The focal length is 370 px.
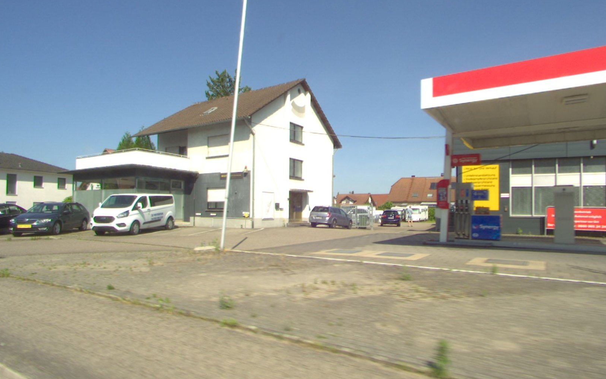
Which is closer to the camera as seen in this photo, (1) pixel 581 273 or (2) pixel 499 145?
(1) pixel 581 273

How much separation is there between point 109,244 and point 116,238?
9.61 ft

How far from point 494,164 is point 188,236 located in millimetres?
16327

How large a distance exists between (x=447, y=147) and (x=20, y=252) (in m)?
14.1

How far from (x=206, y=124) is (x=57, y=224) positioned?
33.1 feet

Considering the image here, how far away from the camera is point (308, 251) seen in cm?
1110

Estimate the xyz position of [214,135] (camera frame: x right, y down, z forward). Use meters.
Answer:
(-5.84, -3.41, 24.40)

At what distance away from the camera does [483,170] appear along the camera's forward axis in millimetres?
20056

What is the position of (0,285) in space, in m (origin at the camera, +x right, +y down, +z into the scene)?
(-5.05, 1.54, 6.21)

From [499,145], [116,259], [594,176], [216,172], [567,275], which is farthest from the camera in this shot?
[216,172]

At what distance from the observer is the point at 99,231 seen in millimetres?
17952

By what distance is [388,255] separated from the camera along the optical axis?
9.78 meters

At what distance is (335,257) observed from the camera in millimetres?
9583

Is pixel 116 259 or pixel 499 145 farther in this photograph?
pixel 499 145

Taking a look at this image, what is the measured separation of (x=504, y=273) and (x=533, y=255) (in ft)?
12.4

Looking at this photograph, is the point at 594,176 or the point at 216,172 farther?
the point at 216,172

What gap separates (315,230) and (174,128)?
12.2 metres

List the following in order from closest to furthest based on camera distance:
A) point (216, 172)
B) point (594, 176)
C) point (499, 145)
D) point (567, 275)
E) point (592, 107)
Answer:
point (567, 275) → point (592, 107) → point (499, 145) → point (594, 176) → point (216, 172)

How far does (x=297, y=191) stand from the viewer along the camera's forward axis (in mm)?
26339

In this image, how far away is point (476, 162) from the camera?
13.1 meters

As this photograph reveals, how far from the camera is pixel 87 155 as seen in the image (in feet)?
84.6

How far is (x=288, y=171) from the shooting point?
2505 cm

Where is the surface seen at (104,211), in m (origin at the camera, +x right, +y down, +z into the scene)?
(-9.21, 0.98, 17.25)
